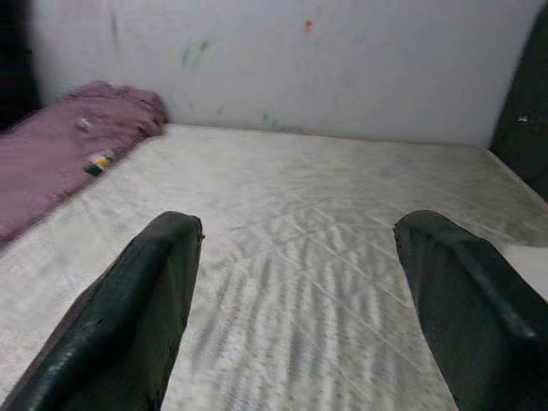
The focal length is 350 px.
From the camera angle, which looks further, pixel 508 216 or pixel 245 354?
pixel 508 216

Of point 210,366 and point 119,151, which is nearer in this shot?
point 210,366

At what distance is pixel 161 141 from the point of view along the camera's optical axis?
49.30 inches

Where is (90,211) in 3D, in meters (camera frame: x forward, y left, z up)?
(0.859, 0.456, -0.022)

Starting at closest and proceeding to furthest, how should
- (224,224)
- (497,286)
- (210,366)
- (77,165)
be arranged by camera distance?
(497,286) → (210,366) → (224,224) → (77,165)

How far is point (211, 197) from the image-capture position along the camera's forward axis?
92.5 centimetres

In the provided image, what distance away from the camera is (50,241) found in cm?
76.3

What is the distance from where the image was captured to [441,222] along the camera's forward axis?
91mm

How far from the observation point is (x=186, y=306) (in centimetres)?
9.0

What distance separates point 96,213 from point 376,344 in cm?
70.2

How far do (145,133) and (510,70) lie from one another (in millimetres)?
1251

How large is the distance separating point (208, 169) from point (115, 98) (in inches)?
22.32

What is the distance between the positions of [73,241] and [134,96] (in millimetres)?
764

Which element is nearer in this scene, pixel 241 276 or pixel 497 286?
pixel 497 286

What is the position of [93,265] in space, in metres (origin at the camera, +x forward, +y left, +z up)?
(0.697, 0.363, -0.125)

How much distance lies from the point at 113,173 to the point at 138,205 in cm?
22.6

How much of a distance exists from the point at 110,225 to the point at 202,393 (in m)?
0.485

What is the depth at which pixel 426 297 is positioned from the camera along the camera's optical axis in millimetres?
89

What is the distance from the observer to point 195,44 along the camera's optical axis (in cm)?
127.5

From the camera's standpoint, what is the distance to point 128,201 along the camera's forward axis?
90.3cm

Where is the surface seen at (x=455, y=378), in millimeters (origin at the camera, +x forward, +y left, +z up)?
(76, -39, -38)

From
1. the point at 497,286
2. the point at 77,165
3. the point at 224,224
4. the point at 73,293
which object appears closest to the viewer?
the point at 497,286

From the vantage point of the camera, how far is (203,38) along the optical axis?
4.140 ft
